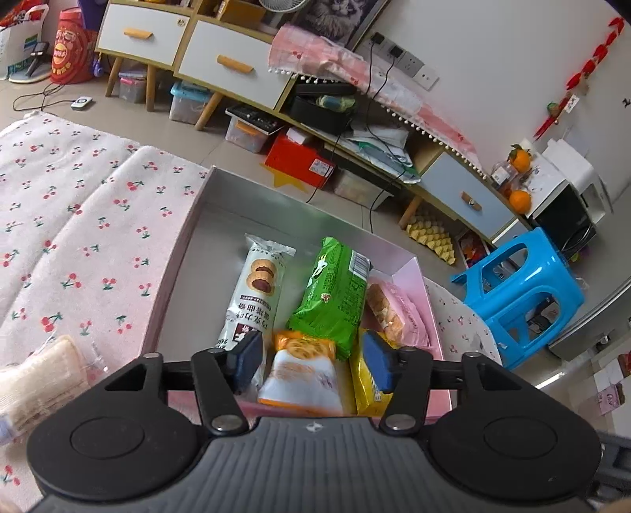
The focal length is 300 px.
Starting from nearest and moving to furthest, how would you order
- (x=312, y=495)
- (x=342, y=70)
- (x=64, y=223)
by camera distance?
(x=312, y=495) → (x=64, y=223) → (x=342, y=70)

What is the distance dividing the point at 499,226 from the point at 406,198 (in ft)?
1.451

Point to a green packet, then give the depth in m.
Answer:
(335, 292), 0.233 m

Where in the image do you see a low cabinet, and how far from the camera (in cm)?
(229, 67), 73.7 cm

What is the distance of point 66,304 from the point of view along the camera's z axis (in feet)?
0.509

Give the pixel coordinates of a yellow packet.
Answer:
(366, 383)

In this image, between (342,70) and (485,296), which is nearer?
(342,70)

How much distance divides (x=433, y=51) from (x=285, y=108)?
64.8 cm

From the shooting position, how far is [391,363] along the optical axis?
3.79 inches

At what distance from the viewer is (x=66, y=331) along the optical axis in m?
0.146

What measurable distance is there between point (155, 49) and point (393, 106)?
0.820 m

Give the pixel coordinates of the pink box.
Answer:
[185,241]

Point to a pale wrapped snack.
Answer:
(36,379)

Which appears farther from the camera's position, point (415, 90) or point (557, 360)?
point (557, 360)

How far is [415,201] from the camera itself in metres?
1.083

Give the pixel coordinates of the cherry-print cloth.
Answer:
(79, 221)

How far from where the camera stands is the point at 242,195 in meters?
0.273

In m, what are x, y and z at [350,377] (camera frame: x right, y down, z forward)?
(0.033, 0.096, 0.244)

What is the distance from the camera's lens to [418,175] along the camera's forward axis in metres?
0.968

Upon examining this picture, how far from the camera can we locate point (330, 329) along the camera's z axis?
0.748ft

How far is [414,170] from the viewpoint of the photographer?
3.150 feet

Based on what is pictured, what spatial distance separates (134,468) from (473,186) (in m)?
1.179

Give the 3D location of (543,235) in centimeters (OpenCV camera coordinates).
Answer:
(81.7, -11.8, 80.1)
